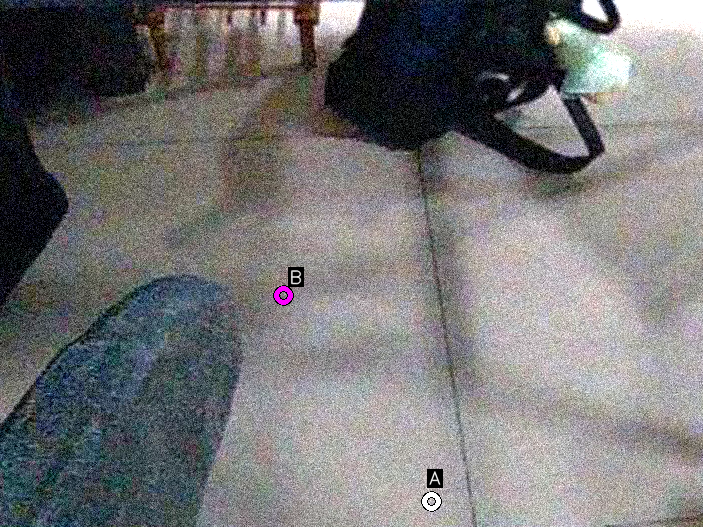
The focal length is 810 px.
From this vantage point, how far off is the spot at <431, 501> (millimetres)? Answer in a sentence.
The depth is 820 millimeters.
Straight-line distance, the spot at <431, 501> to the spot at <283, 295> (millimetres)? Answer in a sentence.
I'd say 285 millimeters.
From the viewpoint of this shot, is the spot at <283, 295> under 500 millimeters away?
no
